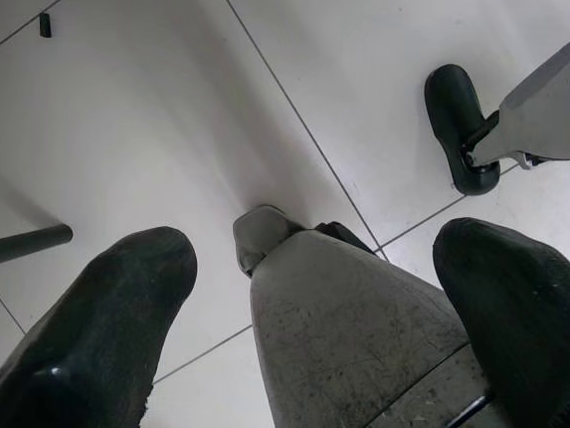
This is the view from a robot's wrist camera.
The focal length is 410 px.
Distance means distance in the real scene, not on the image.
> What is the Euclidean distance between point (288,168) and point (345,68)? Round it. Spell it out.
Sixteen centimetres
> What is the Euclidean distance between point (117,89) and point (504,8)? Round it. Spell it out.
Fifty-six centimetres
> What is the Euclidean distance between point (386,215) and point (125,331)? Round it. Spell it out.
Fifty-seven centimetres
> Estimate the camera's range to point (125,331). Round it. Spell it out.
Six centimetres
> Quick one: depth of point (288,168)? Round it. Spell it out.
Fifty-nine centimetres
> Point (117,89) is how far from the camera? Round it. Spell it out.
Fifty-nine centimetres
